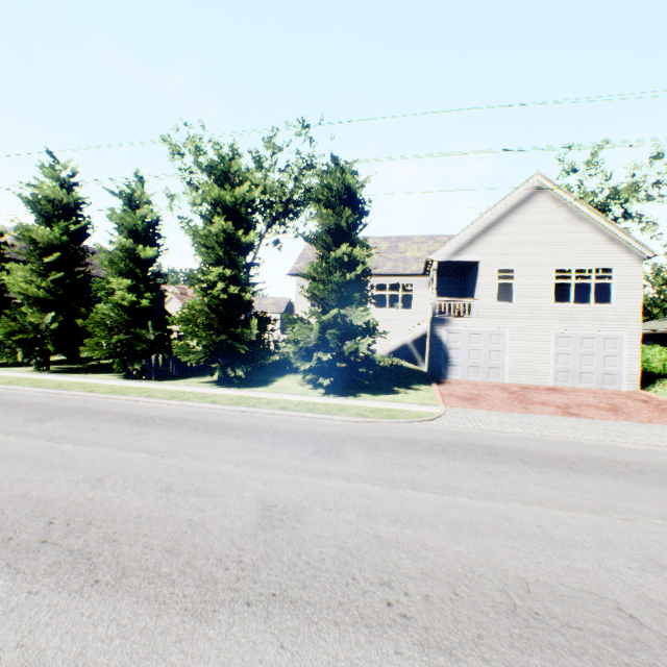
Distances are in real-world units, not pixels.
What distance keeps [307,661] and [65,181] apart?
24909mm

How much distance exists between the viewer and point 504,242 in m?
18.4

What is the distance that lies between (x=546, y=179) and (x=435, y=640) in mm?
20917

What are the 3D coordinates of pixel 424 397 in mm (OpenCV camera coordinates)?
(4003, 2814, 14641)

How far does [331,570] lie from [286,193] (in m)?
36.6

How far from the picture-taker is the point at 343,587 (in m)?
3.43

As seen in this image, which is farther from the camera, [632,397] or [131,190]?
[131,190]

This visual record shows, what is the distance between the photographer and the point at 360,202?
1520 cm

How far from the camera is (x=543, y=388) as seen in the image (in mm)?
17094

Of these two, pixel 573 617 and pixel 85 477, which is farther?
pixel 85 477

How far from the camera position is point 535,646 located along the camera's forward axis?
2.84 m

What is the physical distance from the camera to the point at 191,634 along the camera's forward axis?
2.83m

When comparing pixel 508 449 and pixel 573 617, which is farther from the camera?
pixel 508 449

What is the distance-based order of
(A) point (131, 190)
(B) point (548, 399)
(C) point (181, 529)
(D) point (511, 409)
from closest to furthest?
1. (C) point (181, 529)
2. (D) point (511, 409)
3. (B) point (548, 399)
4. (A) point (131, 190)

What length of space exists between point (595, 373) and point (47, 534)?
852 inches

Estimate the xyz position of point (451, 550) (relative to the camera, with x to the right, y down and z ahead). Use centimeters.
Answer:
(145, 267, 410)

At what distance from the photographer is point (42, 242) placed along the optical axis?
60.0 feet

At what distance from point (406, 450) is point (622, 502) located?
380 cm

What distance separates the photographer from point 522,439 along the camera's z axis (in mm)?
9070

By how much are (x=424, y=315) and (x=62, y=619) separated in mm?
23259

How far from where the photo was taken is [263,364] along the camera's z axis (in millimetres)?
19797

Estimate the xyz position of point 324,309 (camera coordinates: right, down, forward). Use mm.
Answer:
(-413, -1141, 15531)

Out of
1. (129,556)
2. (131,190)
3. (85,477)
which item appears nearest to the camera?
(129,556)
